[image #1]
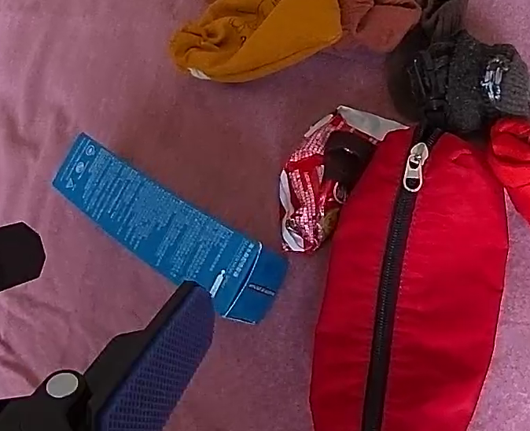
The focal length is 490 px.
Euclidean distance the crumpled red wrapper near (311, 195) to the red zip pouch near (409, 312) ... 8.5 centimeters.
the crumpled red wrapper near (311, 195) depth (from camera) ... 27.4 centimeters.
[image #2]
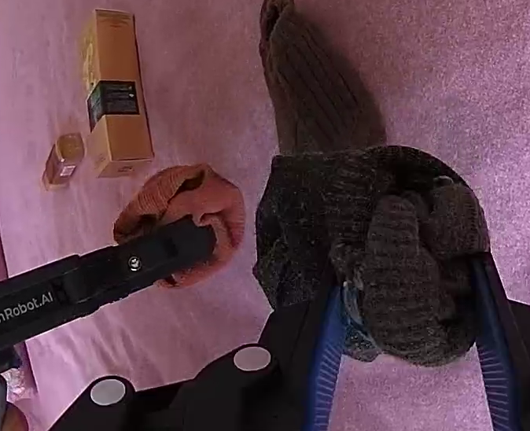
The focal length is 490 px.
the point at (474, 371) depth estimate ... 17.5 centimeters.
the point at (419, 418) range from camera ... 19.9 centimeters.
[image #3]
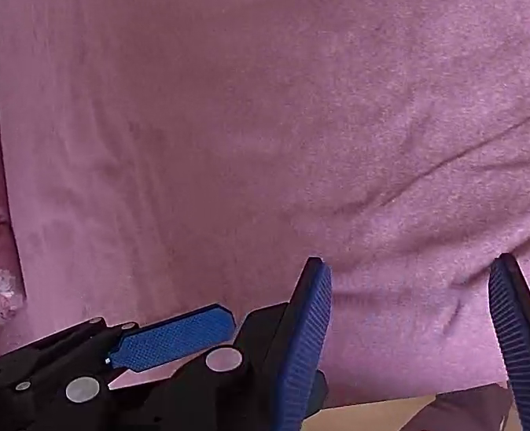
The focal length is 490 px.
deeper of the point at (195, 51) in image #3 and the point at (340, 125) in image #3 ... The point at (195, 51) in image #3.
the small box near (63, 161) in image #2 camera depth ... 46.3 centimeters.
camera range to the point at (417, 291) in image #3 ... 26.9 centimeters.
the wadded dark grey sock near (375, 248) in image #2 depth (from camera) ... 10.2 centimeters.
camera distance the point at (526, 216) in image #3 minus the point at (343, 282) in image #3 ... -8.8 centimeters.
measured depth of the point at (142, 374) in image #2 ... 41.9 centimeters.
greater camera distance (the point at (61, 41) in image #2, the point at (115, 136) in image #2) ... The point at (61, 41) in image #2.
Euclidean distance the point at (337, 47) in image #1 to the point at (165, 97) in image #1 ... 14.3 centimeters.
